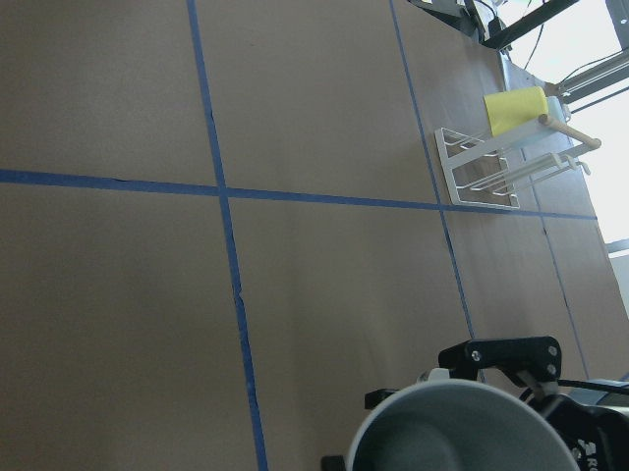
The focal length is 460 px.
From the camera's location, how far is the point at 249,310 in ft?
1.41

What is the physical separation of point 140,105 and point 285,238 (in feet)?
0.62

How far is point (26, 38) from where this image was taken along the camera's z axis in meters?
0.36

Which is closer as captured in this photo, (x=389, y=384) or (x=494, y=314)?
(x=389, y=384)

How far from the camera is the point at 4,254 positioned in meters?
0.31

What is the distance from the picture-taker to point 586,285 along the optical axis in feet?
3.50

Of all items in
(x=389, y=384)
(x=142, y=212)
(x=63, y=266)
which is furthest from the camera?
(x=389, y=384)

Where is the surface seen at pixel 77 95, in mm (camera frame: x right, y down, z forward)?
(-196, -118, 376)

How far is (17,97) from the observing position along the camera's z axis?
13.57 inches

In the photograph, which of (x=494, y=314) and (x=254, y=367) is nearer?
(x=254, y=367)

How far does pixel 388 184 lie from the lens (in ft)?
2.10

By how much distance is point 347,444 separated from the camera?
46.5 centimetres

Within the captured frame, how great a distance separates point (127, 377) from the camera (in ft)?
1.13

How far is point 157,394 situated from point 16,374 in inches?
3.89

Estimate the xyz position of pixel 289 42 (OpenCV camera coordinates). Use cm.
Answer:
(-3.2, -24.7, 57.7)

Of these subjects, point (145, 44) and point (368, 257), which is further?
point (368, 257)

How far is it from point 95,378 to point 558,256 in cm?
96.1

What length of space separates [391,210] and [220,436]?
0.37 m

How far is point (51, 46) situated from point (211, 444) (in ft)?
1.16

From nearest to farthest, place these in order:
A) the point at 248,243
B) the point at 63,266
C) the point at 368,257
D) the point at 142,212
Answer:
the point at 63,266, the point at 142,212, the point at 248,243, the point at 368,257

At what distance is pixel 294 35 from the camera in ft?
1.92

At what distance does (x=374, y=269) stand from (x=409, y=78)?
0.37 meters

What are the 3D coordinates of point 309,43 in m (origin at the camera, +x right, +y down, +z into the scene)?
(-0.008, -0.257, 0.603)
